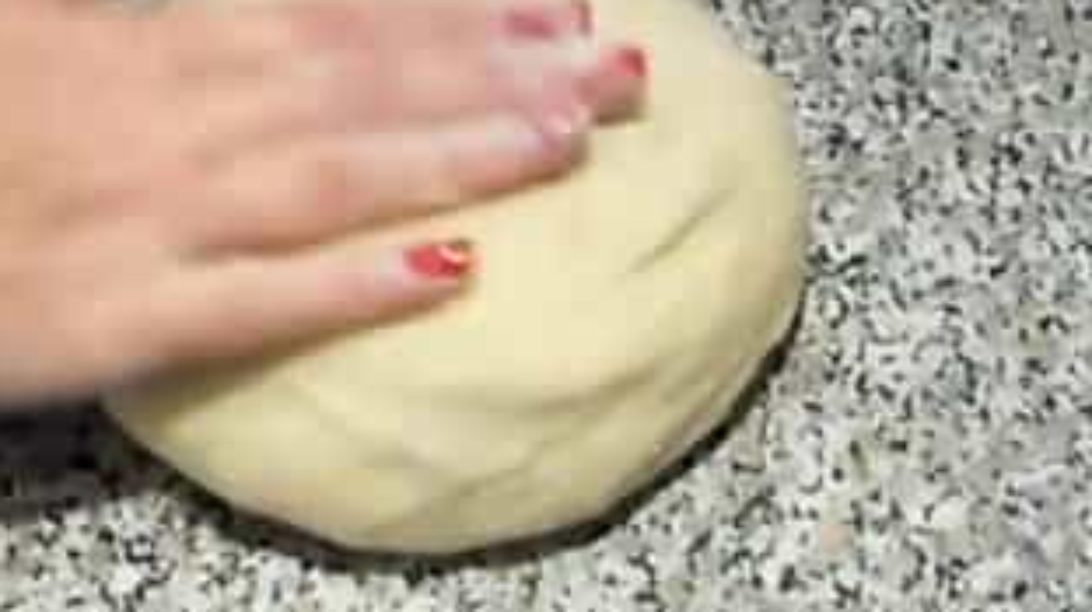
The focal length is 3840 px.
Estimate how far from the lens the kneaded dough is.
~761 mm

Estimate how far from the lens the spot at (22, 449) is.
~823 mm

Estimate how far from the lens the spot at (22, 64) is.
~707 mm

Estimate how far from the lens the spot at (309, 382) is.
~760 mm

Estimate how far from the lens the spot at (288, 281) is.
~728 mm

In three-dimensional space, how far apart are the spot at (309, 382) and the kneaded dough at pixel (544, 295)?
~50 mm

